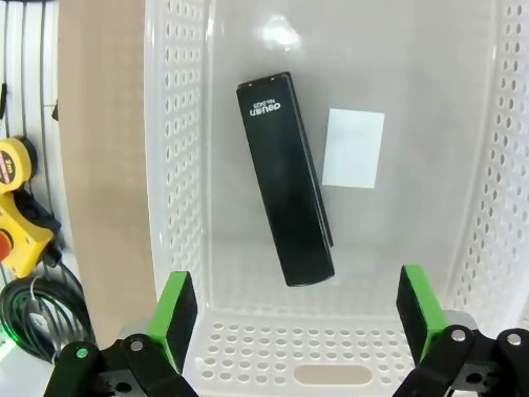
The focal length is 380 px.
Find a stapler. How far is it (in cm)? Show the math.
Position in the image: (286, 191)
Edge pixels: (261, 77), (313, 283)
Size in pixels = √((313 - 261)² + (283 - 77)²) = 212 px
True size ≈ 11.6 cm
Distance from the camera = focal length × true size / size in pixels = 380 × 11.6 / 212 = 20.8 cm
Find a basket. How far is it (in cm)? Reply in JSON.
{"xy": [181, 120], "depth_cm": 19.8}
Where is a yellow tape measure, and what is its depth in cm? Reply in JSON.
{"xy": [11, 163], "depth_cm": 34.6}
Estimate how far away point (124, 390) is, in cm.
8.9
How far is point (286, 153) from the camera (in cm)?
19.7
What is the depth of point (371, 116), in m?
0.236
